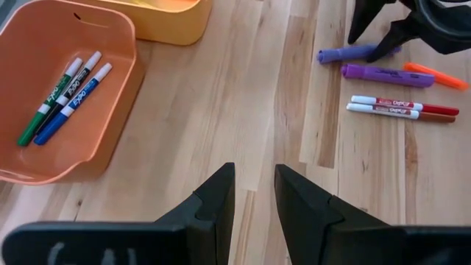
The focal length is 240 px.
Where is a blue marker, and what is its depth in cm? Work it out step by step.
Position in the image: (59, 120)
Edges: (36, 143), (111, 65)
Size in pixels = sqrt((111 - 36)^2 + (143 - 65)^2) = 108 px
Real size: about 13.6 cm
Depth = focal length * real size / size in pixels = 240 * 13.6 / 108 = 30.2 cm
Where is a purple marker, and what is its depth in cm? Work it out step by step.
Position in the image: (354, 71)
Edges: (341, 69), (433, 82)
Size in pixels = sqrt((433 - 341)^2 + (82 - 69)^2) = 93 px
Real size: about 12.4 cm
Depth = focal length * real size / size in pixels = 240 * 12.4 / 93 = 32.0 cm
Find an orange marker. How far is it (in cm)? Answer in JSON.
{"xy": [447, 80], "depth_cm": 32.8}
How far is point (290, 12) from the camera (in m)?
0.376
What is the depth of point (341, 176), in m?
0.291
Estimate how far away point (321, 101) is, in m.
0.325
